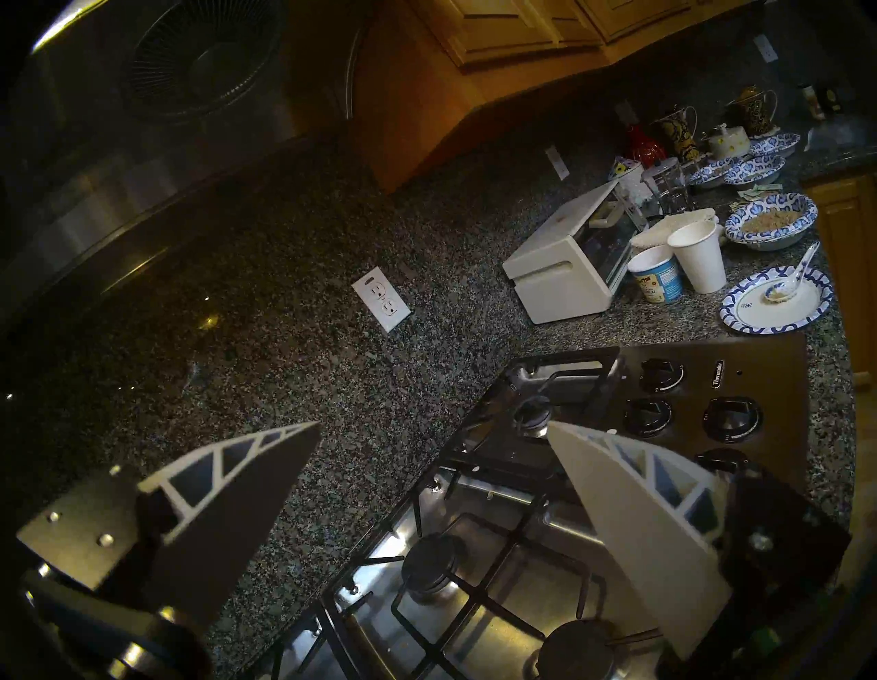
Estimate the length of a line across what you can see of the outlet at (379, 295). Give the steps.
True span ≈ 11.0 cm
Edge pixels: (364, 275), (399, 322)
Apparent span = sqrt((399 - 364)^2 + (322 - 275)^2) = 59 px
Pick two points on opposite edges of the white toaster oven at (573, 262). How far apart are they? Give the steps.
True span ≈ 33.9 cm
Edge pixels: (516, 291), (638, 230)
Apparent span = sqrt((638 - 516)^2 + (291 - 230)^2) = 136 px
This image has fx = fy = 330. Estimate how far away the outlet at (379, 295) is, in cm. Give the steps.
Depth = focal length * true span / apparent span = 330 * 11.0 / 59 = 61.5 cm
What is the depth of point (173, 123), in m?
0.34
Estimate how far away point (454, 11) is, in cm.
42.5
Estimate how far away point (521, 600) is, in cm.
31.2
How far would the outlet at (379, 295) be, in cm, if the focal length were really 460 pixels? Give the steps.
Depth = focal length * true span / apparent span = 460 * 11.0 / 59 = 85.8 cm
